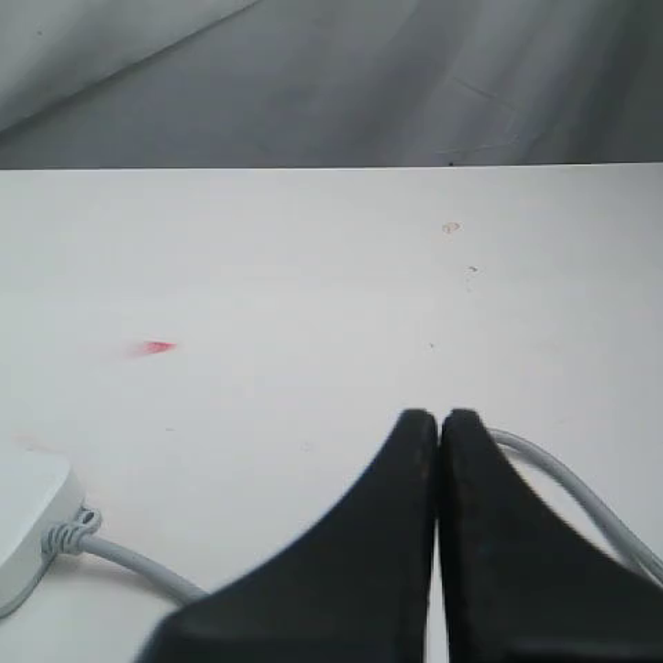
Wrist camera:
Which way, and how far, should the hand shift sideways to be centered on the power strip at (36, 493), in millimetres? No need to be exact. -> 170 millimeters to the left, roughly.
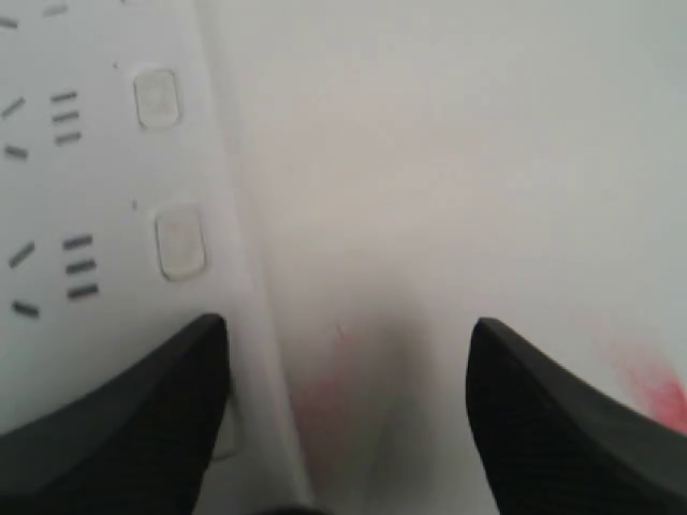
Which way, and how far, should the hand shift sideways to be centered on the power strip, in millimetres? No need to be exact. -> 57 millimeters to the left, roughly.
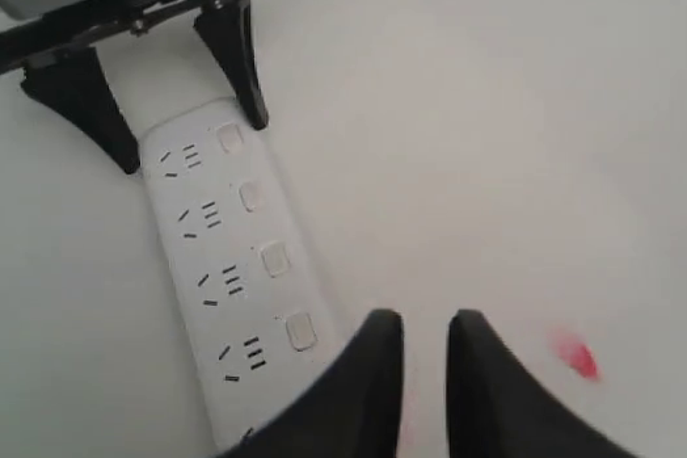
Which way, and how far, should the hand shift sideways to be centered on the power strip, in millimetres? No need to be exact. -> 80 millimeters to the left, roughly.
